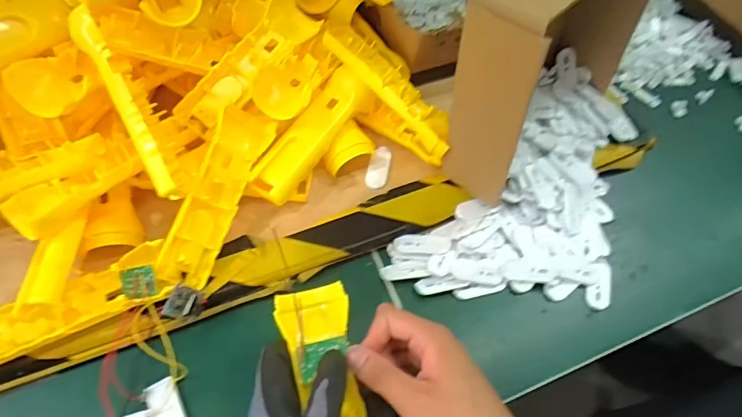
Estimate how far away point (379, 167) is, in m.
0.470
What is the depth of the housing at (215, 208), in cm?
40.8
